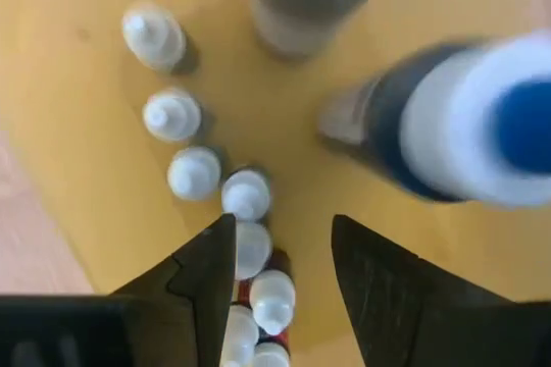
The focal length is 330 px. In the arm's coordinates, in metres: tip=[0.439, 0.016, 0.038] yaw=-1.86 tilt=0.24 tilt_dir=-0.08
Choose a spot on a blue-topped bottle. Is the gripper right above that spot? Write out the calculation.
Blue-topped bottle: pixel (530, 112)
Going straight down, the gripper lands at: (283, 209)
Offset right in the picture ≈ 0.032 m
Offset up in the picture ≈ 0.037 m
Picture right, in the arm's axes = (cos(yaw), sin(yaw)) = (cos(-1.86), sin(-1.86)) = (-0.285, -0.958)
Picture up, in the arm's axes = (-sin(yaw), cos(yaw)) = (0.958, -0.285)
Move = offset right · picture right + offset up · picture up = 0.032 · (-0.285, -0.958) + 0.037 · (0.958, -0.285) = (0.026, -0.041) m
Goal = tip + move = (0.439, 0.016) + (0.026, -0.041) = (0.465, -0.025) m
Distance to move = √(0.026² + (-0.041)²) = 0.049 m
Lined up (within 0.02 m)? 0.049 ≥ 0.02, so no
